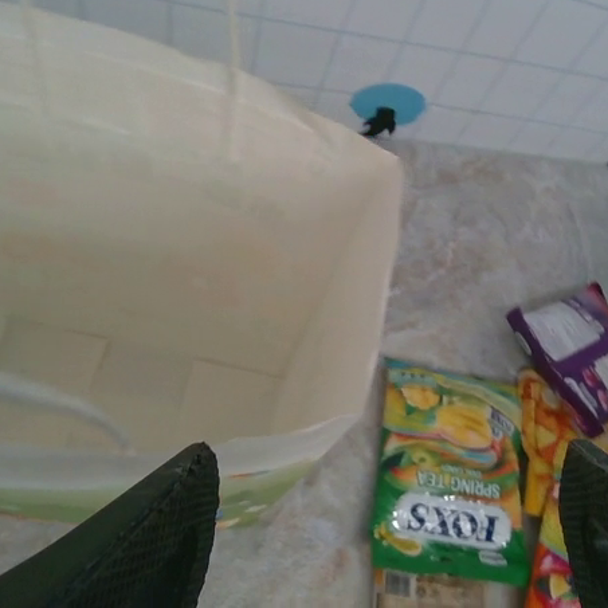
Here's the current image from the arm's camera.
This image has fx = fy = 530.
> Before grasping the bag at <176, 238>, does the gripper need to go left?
Yes.
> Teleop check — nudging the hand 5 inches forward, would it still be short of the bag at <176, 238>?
Yes.
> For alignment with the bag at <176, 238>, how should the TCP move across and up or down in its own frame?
4.7 inches to the left, then 1.5 inches down.
